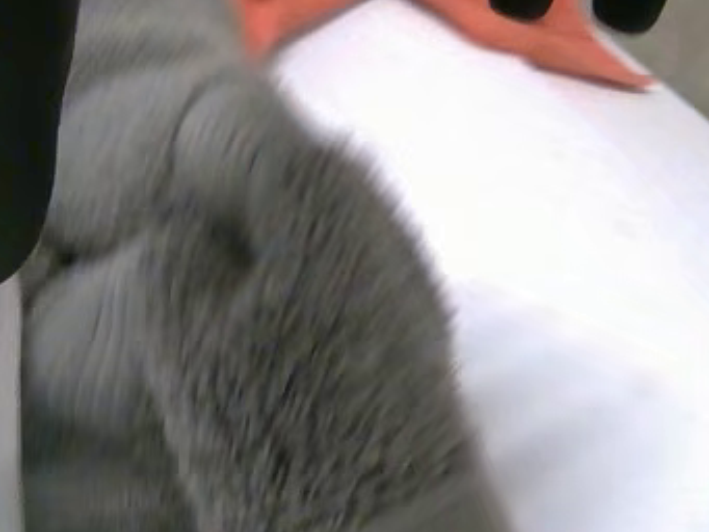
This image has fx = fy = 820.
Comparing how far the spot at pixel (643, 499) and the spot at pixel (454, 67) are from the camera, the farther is the spot at pixel (454, 67).
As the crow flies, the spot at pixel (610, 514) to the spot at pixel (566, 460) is 2.3 cm.
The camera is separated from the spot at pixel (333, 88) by 41.2 cm.
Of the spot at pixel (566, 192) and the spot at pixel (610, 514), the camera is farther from the spot at pixel (566, 192).
